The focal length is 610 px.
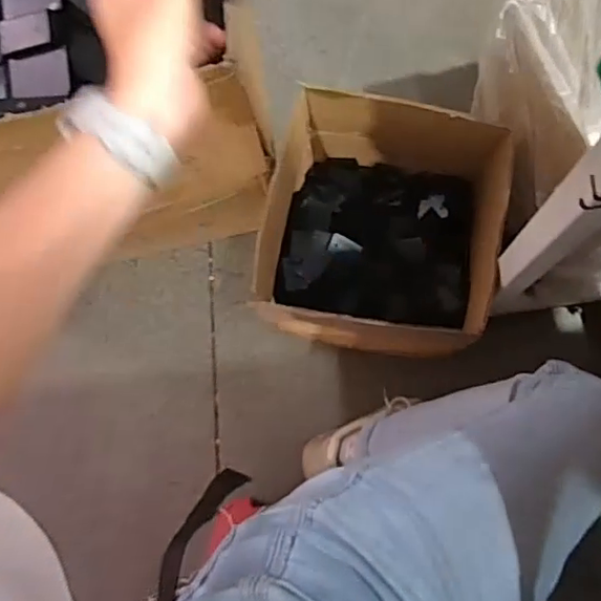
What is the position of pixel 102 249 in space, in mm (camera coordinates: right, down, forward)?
(-107, -30, 356)

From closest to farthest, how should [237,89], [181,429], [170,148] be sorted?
1. [170,148]
2. [237,89]
3. [181,429]

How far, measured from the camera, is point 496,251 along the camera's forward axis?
78.8 cm

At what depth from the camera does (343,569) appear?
459 millimetres

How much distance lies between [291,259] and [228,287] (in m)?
0.19

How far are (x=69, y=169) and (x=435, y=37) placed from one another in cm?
106.1

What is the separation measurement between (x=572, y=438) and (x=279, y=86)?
3.010ft

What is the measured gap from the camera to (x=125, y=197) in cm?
35.4

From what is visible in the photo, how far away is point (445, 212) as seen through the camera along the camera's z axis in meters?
1.08

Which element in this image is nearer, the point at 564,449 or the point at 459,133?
the point at 564,449

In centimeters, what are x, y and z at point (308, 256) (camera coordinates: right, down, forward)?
(1.7, -7.4, 100.0)

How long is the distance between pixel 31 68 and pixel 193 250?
19.41 inches

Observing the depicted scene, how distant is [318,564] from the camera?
0.46 meters

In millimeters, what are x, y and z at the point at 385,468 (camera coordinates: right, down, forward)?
(73, 137, 528)

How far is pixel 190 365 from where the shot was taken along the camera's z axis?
43.34 inches

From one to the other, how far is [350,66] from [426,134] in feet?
1.30

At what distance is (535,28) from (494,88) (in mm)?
127

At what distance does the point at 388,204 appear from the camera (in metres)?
1.09

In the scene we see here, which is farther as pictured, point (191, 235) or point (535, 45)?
point (191, 235)

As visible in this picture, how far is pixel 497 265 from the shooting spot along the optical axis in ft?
2.58

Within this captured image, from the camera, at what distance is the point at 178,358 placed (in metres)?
1.10

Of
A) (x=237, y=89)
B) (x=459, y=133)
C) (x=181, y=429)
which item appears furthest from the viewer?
(x=181, y=429)

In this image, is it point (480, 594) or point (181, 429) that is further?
point (181, 429)
